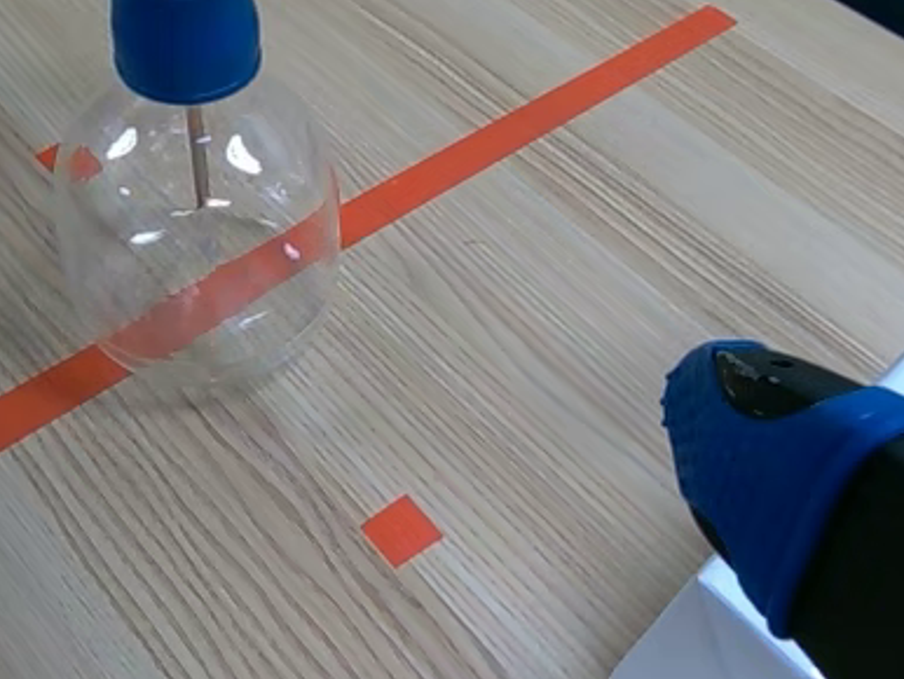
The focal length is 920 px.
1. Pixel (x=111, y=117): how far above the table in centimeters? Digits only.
9.6
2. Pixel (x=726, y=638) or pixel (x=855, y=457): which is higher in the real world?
pixel (x=855, y=457)
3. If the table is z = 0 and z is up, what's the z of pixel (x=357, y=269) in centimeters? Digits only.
0.0
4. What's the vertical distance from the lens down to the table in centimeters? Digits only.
27.7
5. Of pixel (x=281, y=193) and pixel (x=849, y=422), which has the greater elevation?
pixel (x=849, y=422)
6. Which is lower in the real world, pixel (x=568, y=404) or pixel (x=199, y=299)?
pixel (x=568, y=404)
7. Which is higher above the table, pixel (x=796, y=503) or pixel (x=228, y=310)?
pixel (x=796, y=503)
